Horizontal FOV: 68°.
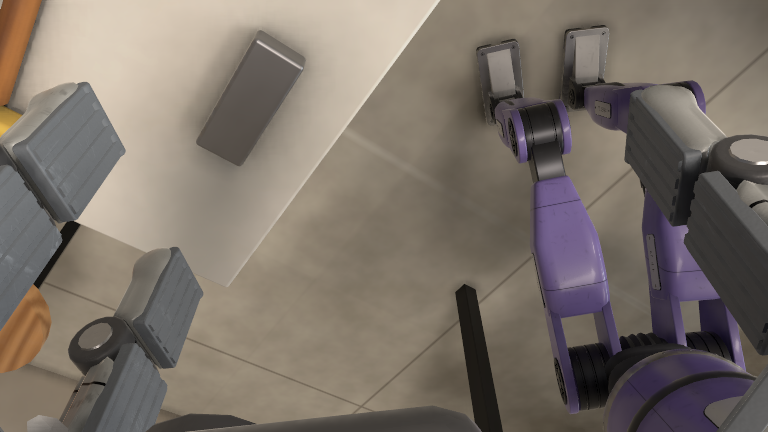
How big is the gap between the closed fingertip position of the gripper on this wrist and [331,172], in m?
1.420

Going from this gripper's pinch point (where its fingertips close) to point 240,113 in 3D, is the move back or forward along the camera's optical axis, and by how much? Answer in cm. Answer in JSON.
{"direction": "forward", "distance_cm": 38.2}

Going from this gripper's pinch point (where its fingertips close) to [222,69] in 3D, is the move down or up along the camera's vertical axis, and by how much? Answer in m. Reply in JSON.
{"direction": "up", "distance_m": 0.123}

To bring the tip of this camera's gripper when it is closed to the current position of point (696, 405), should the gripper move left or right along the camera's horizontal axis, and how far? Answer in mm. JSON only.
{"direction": "right", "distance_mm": 345}

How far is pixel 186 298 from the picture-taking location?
170 mm

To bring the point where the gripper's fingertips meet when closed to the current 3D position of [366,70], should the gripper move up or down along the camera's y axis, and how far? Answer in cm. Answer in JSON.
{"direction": "up", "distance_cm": 12.3}

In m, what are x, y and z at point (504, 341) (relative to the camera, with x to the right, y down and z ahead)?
(0.424, 0.441, 2.006)

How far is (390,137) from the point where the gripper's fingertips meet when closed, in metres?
1.357

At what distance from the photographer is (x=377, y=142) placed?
59.29 inches

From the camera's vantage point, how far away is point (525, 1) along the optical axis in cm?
128.6

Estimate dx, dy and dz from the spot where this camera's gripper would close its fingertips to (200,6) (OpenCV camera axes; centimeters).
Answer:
(-16.0, -16.9, 34.6)

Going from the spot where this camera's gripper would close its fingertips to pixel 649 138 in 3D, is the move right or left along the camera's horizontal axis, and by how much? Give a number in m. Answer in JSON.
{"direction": "right", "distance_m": 0.063}

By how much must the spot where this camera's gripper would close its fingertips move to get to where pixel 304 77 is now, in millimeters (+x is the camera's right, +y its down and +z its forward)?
(-74, -117, 387)

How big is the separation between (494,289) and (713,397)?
1.221 metres

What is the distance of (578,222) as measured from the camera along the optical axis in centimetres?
90.5

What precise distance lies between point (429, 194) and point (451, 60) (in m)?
0.397

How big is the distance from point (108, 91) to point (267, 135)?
154mm

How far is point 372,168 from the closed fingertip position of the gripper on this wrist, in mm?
1407

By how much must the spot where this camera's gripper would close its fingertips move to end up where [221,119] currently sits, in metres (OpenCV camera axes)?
(-0.153, -0.077, 0.386)

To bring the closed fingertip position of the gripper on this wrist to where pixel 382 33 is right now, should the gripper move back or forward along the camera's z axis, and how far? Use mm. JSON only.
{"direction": "forward", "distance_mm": 362}
